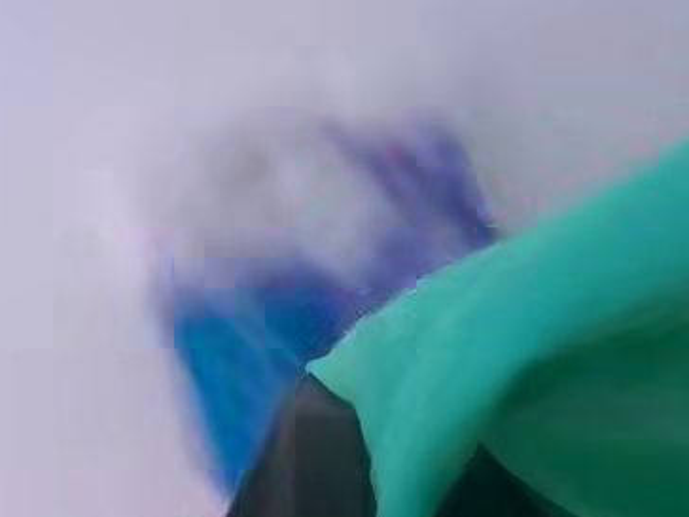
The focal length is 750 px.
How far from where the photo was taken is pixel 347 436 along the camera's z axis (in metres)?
0.07

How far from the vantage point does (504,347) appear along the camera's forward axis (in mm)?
71

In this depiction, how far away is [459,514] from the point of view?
0.06 m

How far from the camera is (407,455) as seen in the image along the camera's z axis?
0.07 m

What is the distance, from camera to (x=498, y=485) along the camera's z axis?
0.07 metres

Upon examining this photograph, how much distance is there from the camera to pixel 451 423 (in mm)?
68

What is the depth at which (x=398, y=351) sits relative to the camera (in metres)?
0.07

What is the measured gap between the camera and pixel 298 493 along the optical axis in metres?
0.06

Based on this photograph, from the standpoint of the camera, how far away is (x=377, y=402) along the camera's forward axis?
0.07 meters
